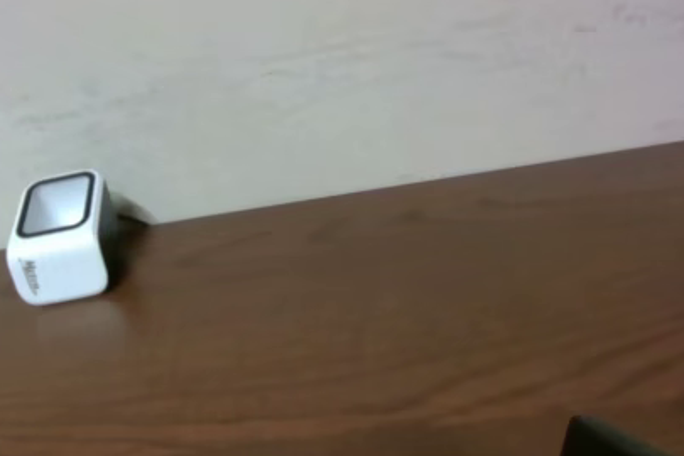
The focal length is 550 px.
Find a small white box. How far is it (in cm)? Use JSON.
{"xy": [63, 238], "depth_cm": 47.4}
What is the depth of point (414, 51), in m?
0.523
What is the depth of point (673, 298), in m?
0.363
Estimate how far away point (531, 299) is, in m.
0.390
